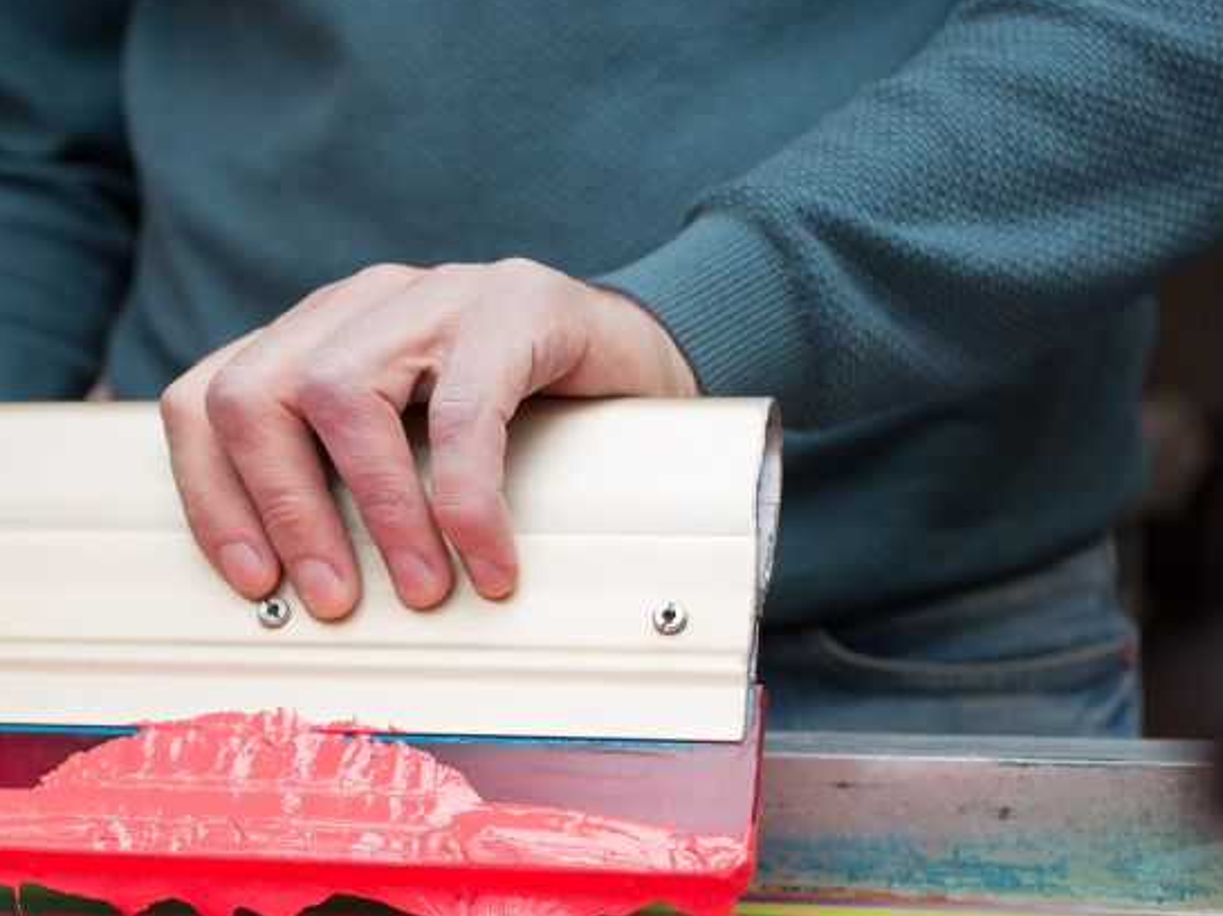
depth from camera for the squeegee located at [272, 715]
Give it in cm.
approximately 119 cm
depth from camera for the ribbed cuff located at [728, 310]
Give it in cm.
approximately 122 cm
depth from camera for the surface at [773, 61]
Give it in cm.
approximately 133 cm
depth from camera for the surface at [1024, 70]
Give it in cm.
approximately 124 cm
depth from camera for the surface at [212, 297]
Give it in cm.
approximately 140 cm
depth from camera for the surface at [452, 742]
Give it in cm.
approximately 118 cm
